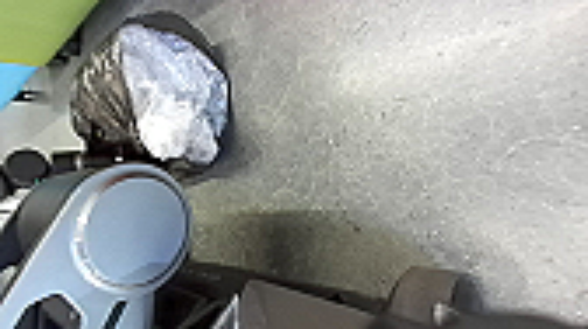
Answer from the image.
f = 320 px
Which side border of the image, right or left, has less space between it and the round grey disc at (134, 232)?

left

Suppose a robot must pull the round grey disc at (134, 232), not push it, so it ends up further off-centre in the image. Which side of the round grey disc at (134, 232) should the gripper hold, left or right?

left

